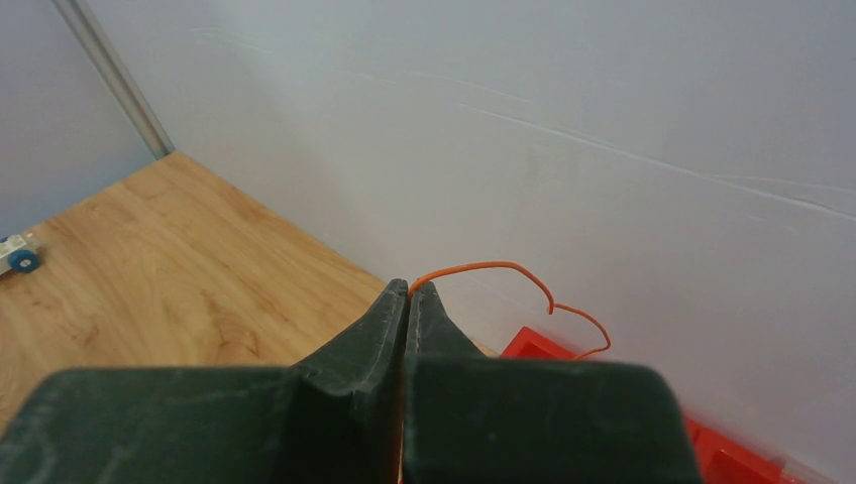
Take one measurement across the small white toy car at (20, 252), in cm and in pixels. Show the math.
True span ≈ 4.7 cm
Endpoints: (20, 235), (20, 271)
Span in pixels = 271 - 235 = 36 px
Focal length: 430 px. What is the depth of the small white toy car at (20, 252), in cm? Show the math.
Depth = focal length × true span / span in pixels = 430 × 4.7 / 36 = 56.1 cm
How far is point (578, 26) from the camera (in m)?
0.17
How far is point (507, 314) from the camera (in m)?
0.34
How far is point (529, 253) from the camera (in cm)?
27.9
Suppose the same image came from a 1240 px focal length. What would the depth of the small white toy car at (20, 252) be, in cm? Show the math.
Depth = focal length × true span / span in pixels = 1240 × 4.7 / 36 = 161.9 cm
